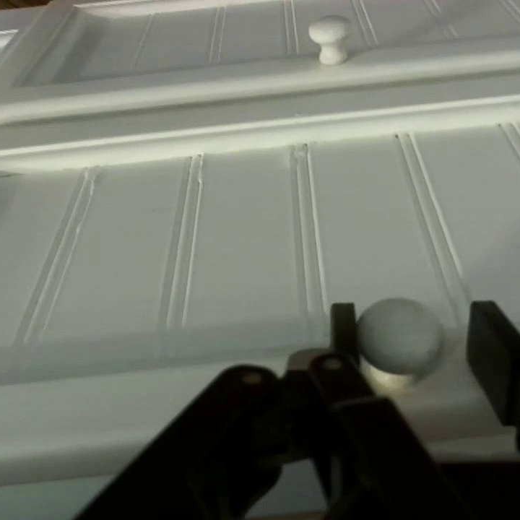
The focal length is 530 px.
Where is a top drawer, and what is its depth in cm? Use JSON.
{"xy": [122, 55], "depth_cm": 38.5}
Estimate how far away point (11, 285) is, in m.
0.227
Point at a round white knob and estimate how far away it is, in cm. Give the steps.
Position in the image: (401, 340)
Endpoints: (398, 298), (404, 388)
Apparent span = √((404 - 398)² + (388 - 298)²) = 90 px
True span ≈ 2.8 cm
Depth = focal length · true span / apparent span = 530 · 2.8 / 90 = 16.5 cm
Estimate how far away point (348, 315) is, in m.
0.155
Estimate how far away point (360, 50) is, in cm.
33.4
